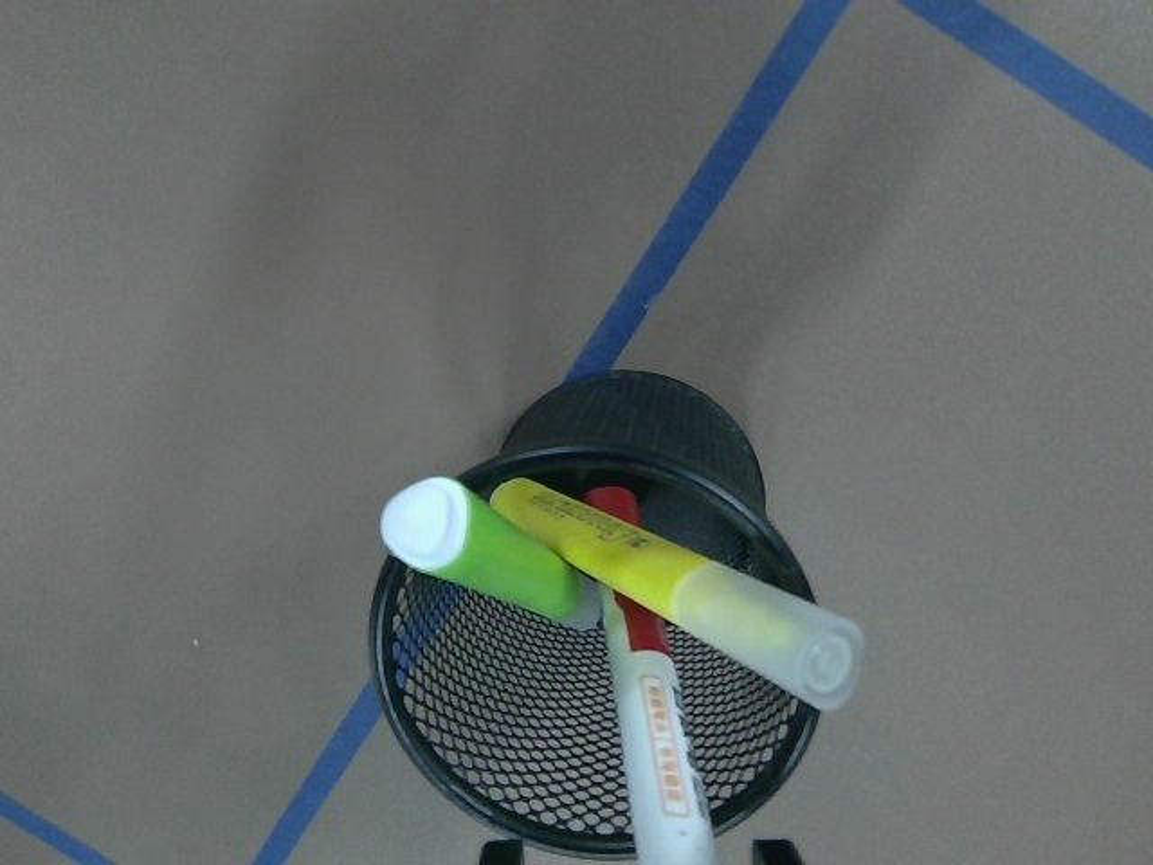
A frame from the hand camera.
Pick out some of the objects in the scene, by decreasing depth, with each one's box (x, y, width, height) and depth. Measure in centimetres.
1. black mesh pen holder: [369, 371, 449, 487]; 20.5 cm
2. yellow highlighter: [490, 478, 373, 232]; 14.1 cm
3. green marker: [380, 478, 220, 151]; 13.5 cm

